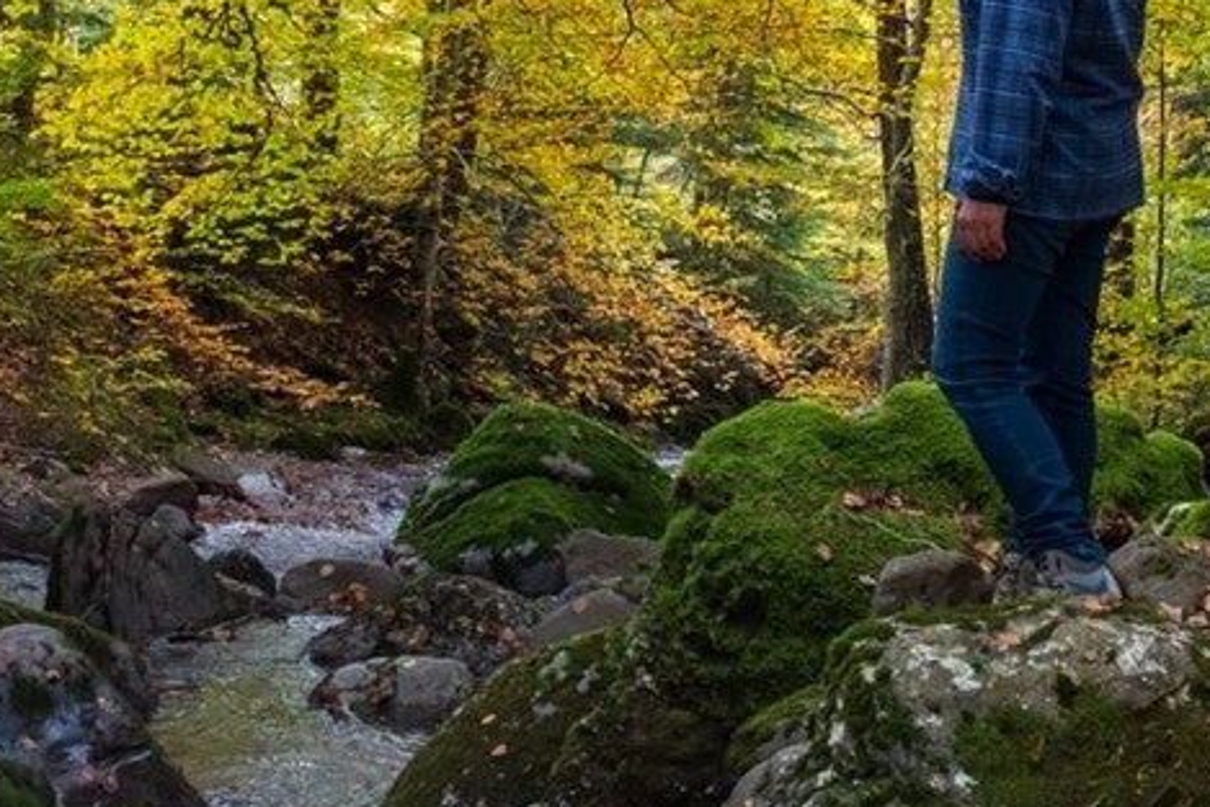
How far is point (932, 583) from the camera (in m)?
6.305
